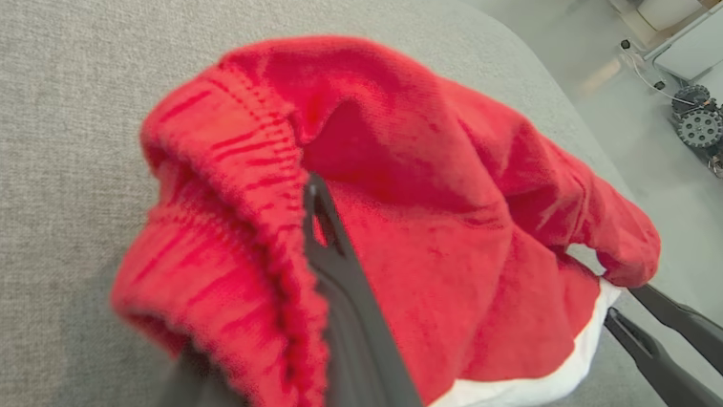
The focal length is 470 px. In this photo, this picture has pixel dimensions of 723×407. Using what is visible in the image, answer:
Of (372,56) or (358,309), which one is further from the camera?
(372,56)

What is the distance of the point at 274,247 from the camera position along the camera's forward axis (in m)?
0.074

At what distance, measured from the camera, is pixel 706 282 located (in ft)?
6.125

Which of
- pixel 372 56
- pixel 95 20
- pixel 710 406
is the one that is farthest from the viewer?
pixel 710 406

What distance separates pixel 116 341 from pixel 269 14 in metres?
0.186

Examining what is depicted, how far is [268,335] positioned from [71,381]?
3.29 inches

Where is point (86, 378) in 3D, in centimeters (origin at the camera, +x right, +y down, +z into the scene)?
(-7.4, 4.8, 11.9)

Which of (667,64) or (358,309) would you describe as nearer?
(358,309)

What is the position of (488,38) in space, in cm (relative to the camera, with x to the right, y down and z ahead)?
(12.6, -16.6, 48.4)

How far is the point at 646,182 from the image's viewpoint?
2.082m

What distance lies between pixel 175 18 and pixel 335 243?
0.532 feet

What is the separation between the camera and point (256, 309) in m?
0.070

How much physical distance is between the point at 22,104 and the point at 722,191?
129.65 inches

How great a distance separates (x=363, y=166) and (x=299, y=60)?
0.033 metres

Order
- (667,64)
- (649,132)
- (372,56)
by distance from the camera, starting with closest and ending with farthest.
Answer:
(372,56)
(649,132)
(667,64)

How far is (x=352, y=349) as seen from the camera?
0.233 feet

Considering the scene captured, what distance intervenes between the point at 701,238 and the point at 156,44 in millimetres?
2414

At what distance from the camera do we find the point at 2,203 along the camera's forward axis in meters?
0.117

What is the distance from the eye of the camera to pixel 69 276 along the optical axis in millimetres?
123

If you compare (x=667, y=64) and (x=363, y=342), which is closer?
(x=363, y=342)

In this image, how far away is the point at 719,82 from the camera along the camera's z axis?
3.232 m

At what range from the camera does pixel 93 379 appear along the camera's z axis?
0.120m

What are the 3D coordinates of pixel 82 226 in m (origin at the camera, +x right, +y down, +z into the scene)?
(-0.084, 0.008, 0.131)
